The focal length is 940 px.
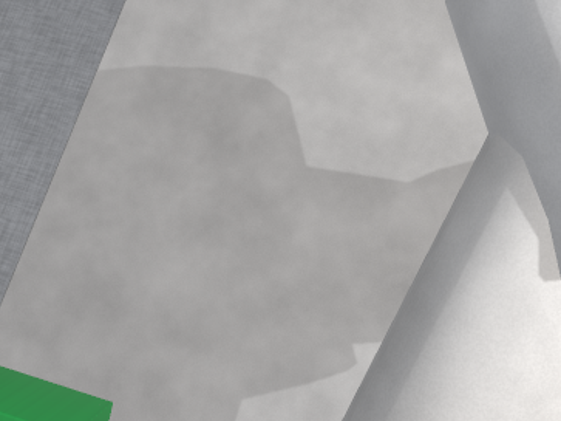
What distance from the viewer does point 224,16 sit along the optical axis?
687 millimetres

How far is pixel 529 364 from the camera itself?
280 millimetres

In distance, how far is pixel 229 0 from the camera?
690mm

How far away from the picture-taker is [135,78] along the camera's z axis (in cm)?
68.2

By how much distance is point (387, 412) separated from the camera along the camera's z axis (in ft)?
0.984

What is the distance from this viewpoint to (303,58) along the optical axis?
67.0cm

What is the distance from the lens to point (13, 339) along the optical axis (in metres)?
0.640

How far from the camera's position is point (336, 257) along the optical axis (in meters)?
0.627
